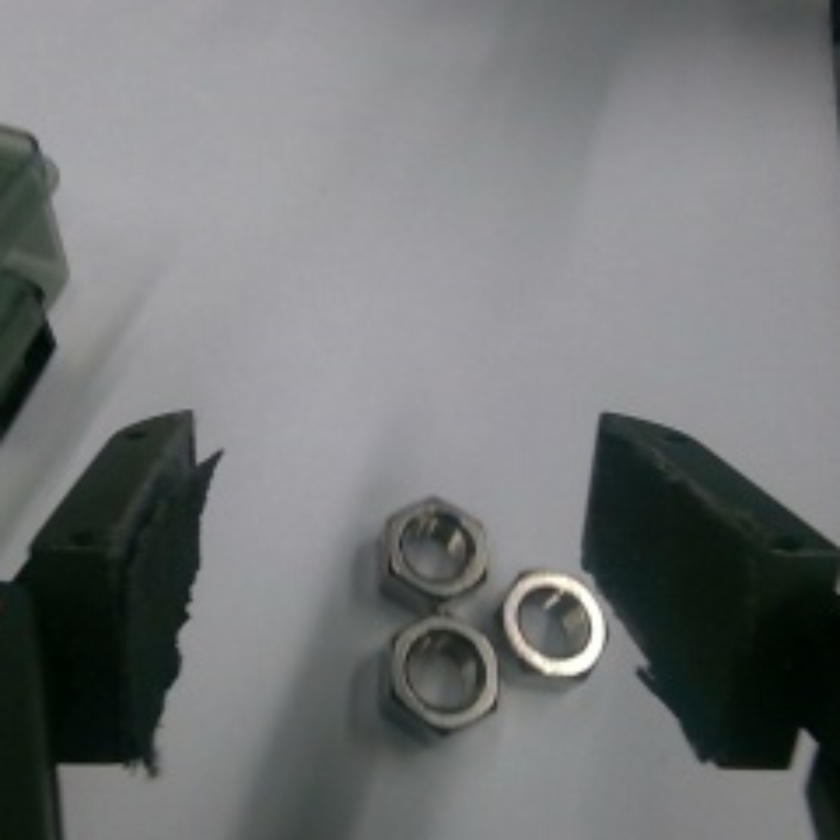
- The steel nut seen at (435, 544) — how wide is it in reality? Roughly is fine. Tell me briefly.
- The width of the steel nut seen at (435, 544) is 21 mm.
